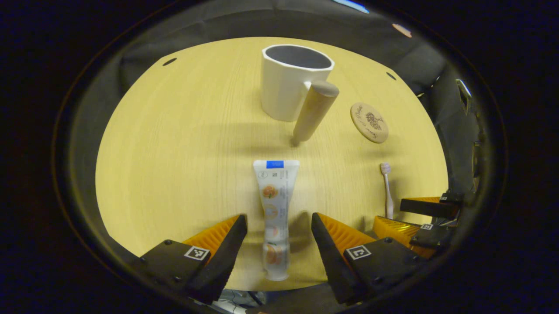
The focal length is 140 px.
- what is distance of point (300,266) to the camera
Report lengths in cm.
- about 14.0 cm
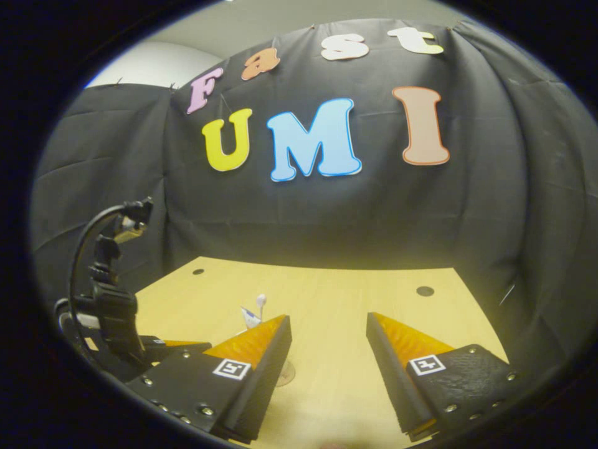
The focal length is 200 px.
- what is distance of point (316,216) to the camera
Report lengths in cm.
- about 71.1 cm
